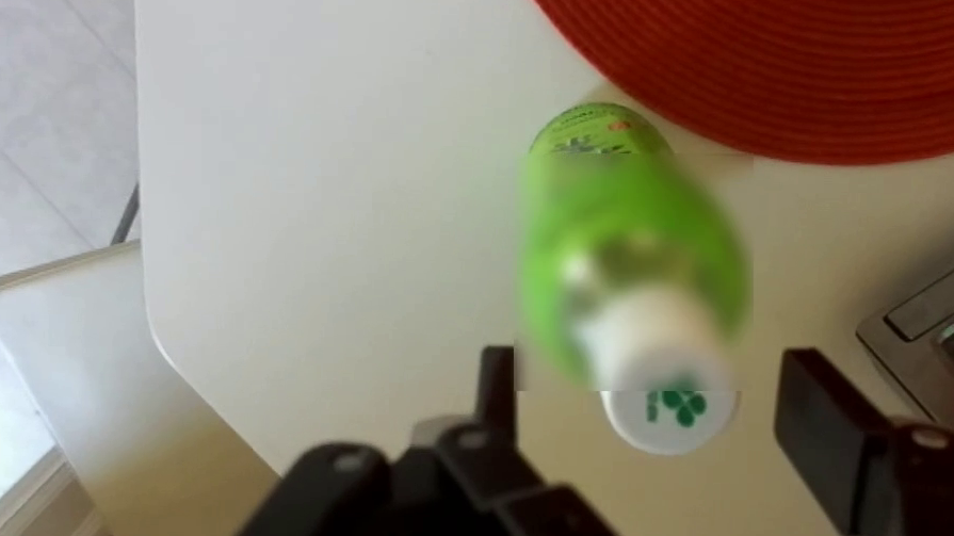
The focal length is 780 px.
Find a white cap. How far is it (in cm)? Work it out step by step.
Location: (652, 342)
Opposite edges: (601, 395), (724, 344)
Apparent size = √((724 − 601)² + (395 − 344)²) = 133 px
True size ≈ 2.8 cm
Depth = focal length × true size / apparent size = 780 × 2.8 / 133 = 16.4 cm
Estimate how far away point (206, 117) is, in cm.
36.4
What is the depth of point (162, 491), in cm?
76.4
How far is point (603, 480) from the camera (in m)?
0.43
